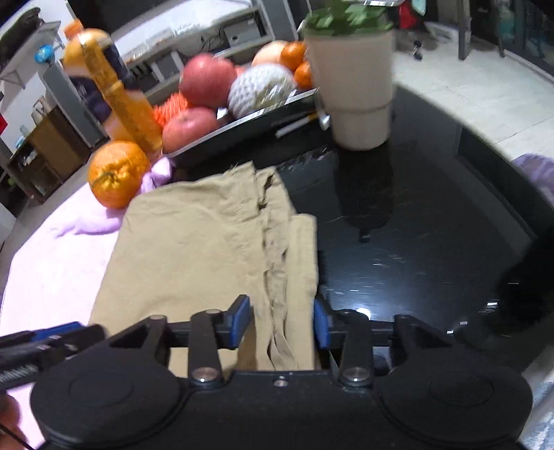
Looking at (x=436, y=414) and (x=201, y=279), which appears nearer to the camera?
(x=436, y=414)

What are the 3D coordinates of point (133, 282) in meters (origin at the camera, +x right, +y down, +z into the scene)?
(-0.123, 0.035, 0.184)

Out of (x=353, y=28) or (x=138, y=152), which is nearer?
(x=353, y=28)

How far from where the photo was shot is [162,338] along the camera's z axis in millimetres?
77

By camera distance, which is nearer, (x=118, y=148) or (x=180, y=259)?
(x=180, y=259)

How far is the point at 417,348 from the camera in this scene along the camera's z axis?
0.217 feet

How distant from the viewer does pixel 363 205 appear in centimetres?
23.1

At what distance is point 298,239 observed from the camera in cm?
17.6

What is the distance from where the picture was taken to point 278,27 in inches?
66.07

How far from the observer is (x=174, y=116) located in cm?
31.9

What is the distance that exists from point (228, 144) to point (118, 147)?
6.09 inches

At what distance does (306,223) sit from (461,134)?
255 millimetres

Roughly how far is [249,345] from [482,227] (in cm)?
21.8

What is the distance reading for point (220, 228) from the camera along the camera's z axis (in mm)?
195

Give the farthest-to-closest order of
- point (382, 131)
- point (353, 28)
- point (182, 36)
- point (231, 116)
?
point (182, 36), point (231, 116), point (382, 131), point (353, 28)

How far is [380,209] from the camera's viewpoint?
0.732 feet

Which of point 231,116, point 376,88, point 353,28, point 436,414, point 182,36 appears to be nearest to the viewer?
point 436,414

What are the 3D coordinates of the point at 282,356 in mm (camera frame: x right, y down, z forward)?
(0, 66, 135)

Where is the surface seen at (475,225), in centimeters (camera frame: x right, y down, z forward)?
(17.5, -1.2, 18.5)

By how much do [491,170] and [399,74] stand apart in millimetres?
1341

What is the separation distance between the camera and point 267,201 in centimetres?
20.0

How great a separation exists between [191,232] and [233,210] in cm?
3.9

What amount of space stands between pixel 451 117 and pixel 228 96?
1.046 feet
